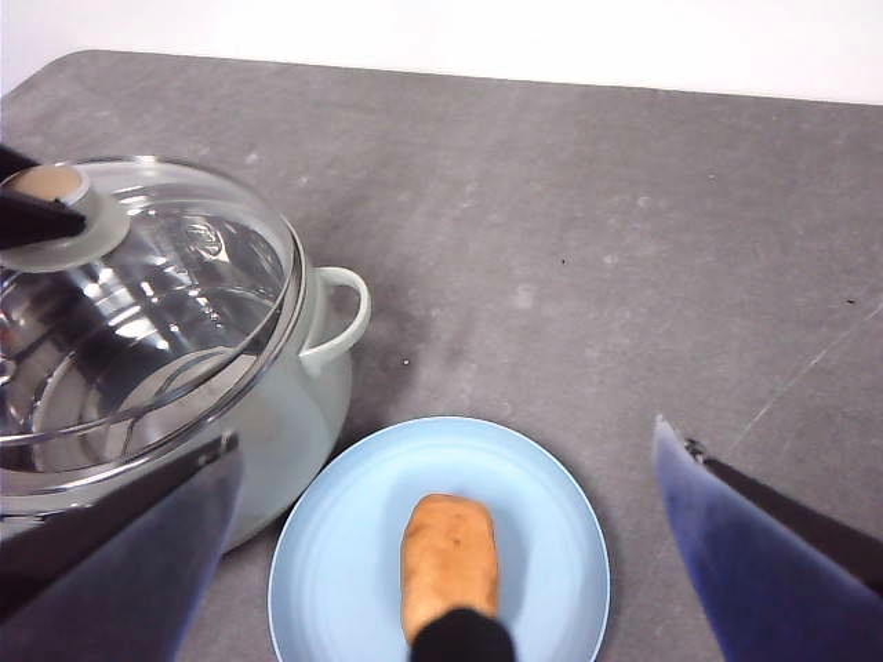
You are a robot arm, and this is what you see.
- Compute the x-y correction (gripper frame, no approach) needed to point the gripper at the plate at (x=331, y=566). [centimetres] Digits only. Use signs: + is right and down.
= -7.5, 20.9
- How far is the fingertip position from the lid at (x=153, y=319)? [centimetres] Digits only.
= 40.5
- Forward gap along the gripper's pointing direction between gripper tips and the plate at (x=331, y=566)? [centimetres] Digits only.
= 19.7
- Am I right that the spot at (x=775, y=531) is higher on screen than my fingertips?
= no
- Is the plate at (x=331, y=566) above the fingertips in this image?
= no
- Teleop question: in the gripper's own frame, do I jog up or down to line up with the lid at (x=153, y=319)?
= down
